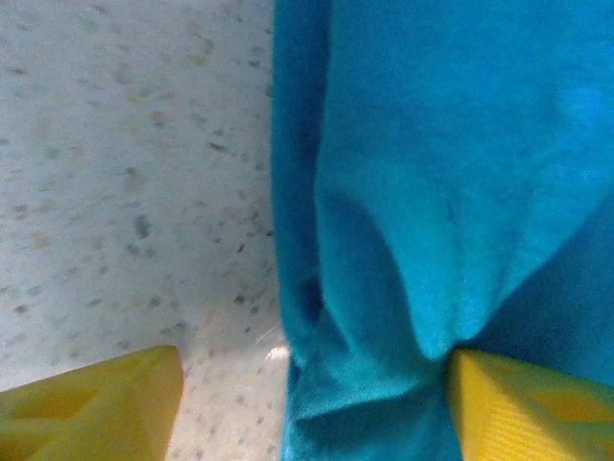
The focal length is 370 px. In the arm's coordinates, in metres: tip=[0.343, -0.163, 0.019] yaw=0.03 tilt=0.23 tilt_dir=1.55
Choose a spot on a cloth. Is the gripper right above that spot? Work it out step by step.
Cloth: pixel (444, 127)
Going straight down, the gripper lands at: (312, 367)
Offset right in the picture ≈ 0.029 m
Offset up in the picture ≈ 0.058 m
Picture right, in the arm's axes = (cos(yaw), sin(yaw)) = (cos(0.03), sin(0.03)) = (1.000, 0.030)
Picture up, in the arm's axes = (-sin(yaw), cos(yaw)) = (-0.030, 1.000)
Move = offset right × picture right + offset up × picture up = 0.029 × (1.000, 0.030) + 0.058 × (-0.030, 1.000) = (0.027, 0.059) m
Goal = tip + move = (0.343, -0.163) + (0.027, 0.059) = (0.370, -0.104) m
Length of the move = √(0.027² + 0.059²) = 0.065 m
Lined up (within 0.02 m)? 0.065 ≥ 0.02, so no
